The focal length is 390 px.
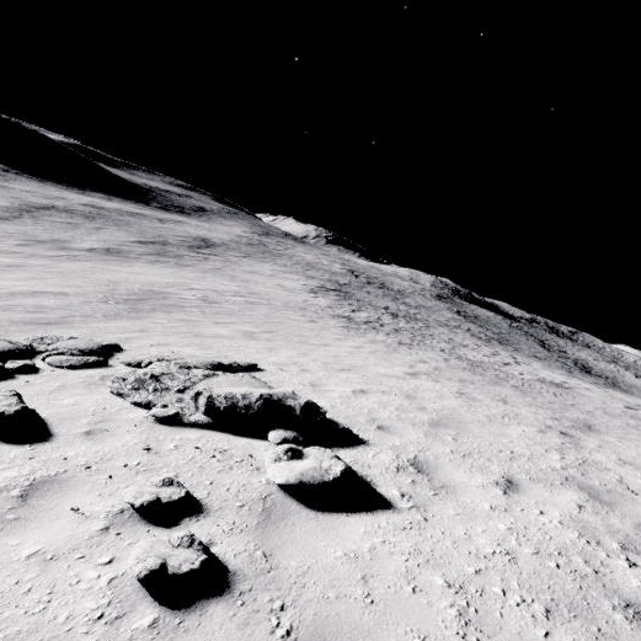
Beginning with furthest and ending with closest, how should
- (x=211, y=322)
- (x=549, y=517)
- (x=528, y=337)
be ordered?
(x=528, y=337)
(x=211, y=322)
(x=549, y=517)

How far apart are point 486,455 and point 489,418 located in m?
2.50

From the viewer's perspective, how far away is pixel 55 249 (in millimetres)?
30515

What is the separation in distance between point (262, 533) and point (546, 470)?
14.2 feet

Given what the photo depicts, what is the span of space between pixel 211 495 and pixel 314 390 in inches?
181

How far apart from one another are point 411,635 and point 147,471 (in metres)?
3.01

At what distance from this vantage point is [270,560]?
119 inches

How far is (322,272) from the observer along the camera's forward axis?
6273 centimetres

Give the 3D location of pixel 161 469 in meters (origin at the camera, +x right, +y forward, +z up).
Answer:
(-1.74, 4.27, -1.64)

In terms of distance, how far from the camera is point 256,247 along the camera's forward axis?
67322 millimetres

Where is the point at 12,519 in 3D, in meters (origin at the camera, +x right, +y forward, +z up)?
(-2.52, 3.18, -1.63)

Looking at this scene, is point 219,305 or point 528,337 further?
point 528,337

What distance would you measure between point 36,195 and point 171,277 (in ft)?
125

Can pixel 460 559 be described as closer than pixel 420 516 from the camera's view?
Yes

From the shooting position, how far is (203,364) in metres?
8.47

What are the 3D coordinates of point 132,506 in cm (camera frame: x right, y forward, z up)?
(-171, 353, -170)

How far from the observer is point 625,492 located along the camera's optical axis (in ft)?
16.9

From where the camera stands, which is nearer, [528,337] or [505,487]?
[505,487]

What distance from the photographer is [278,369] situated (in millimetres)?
10014

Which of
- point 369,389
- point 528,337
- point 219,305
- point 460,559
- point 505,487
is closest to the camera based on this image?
point 460,559

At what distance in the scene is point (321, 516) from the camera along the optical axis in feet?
12.1

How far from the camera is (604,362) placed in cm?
7384

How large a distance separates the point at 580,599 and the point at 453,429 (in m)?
3.87
